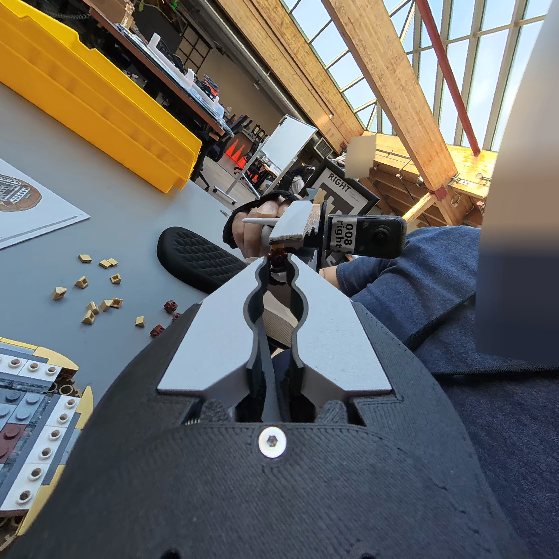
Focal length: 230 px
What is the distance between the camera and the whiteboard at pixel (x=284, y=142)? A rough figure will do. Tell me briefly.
The distance between the lens and the whiteboard at pixel (x=284, y=142) is 3.01 meters.
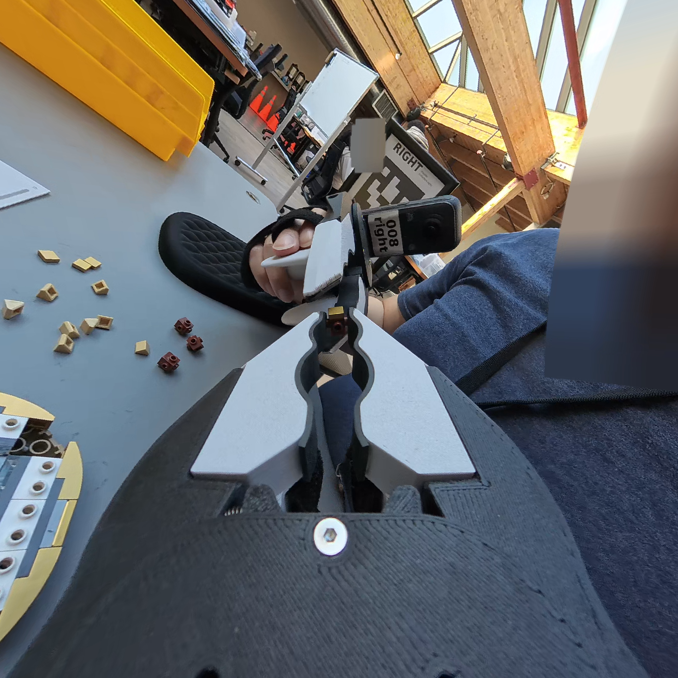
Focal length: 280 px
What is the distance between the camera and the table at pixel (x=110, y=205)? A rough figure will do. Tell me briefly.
The distance between the lens and the table at pixel (x=110, y=205) is 0.27 meters.
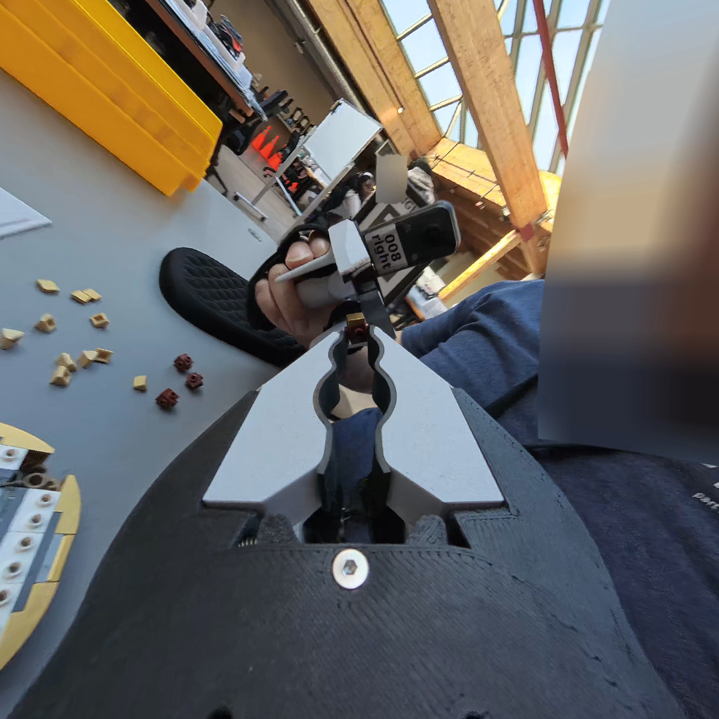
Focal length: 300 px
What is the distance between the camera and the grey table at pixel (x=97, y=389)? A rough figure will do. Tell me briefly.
The distance between the lens and the grey table at pixel (x=97, y=389) is 0.18 meters.
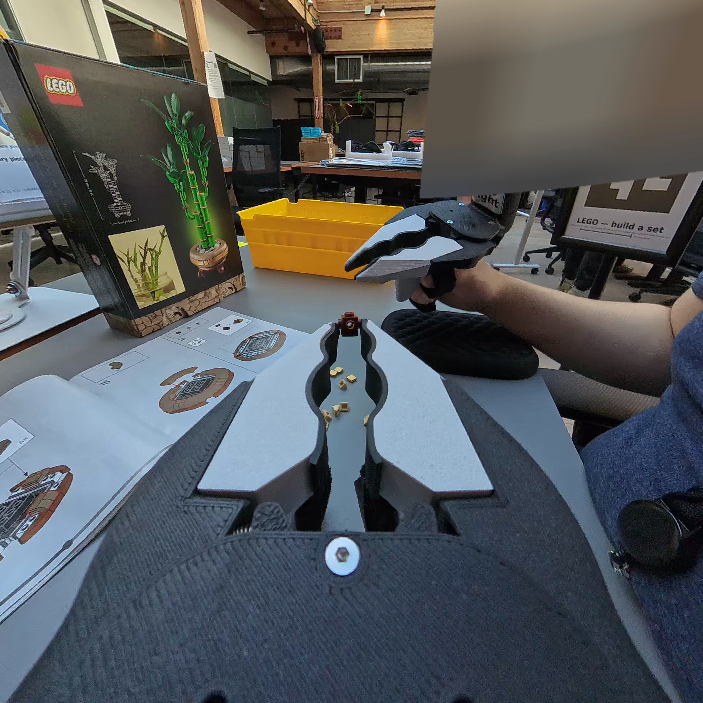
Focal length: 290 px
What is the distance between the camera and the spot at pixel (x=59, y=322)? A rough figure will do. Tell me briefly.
The distance between the lens and the spot at pixel (x=59, y=322) is 0.38 meters.
